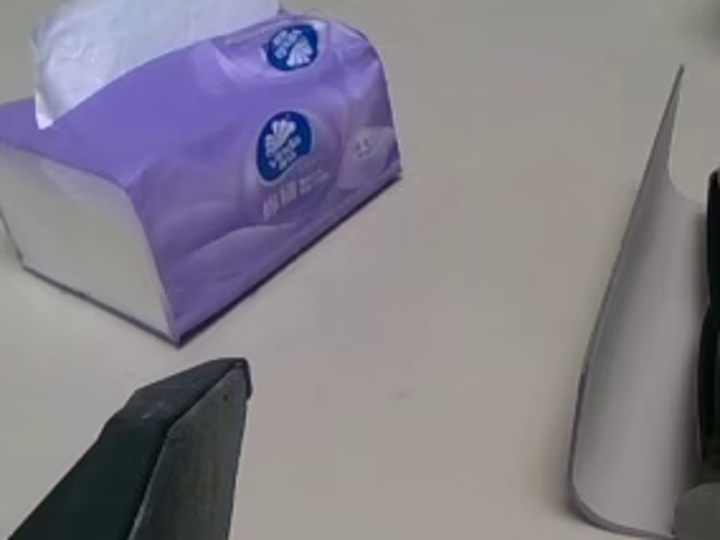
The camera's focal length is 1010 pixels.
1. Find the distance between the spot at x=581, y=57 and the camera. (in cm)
44.9 cm
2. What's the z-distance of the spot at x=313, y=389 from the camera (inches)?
11.9 in
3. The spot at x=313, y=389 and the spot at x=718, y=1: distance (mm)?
304 mm
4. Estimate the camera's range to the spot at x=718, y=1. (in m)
0.474 m
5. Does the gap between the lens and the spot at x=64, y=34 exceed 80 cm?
No
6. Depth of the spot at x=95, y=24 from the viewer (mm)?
335 mm
